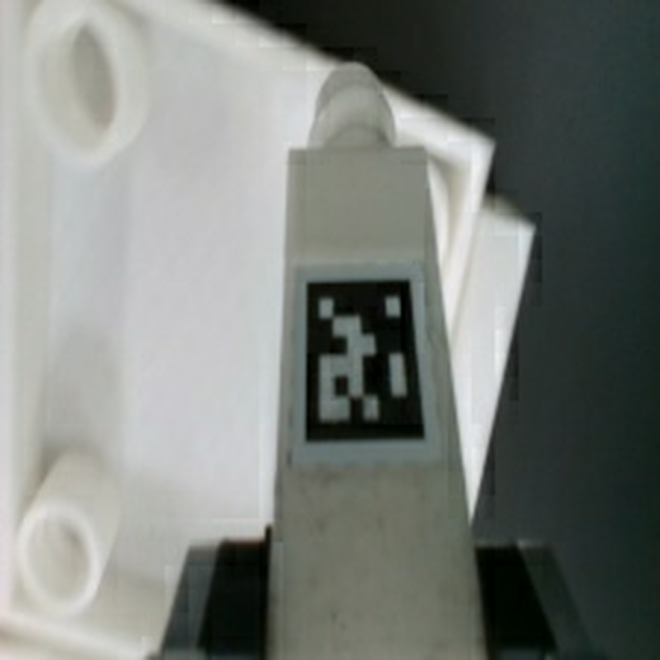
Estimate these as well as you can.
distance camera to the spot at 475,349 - 0.191 m.
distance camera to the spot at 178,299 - 0.199 m.
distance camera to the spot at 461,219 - 0.188 m.
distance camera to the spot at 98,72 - 0.178 m.
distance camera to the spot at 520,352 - 0.219 m.
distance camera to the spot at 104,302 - 0.196 m.
